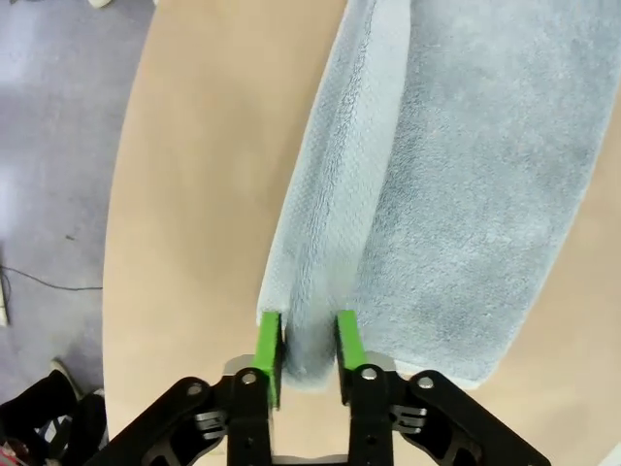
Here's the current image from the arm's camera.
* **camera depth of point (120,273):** 200 mm
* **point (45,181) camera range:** 1091 mm
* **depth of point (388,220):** 183 mm
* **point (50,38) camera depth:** 902 mm
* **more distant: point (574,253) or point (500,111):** point (574,253)
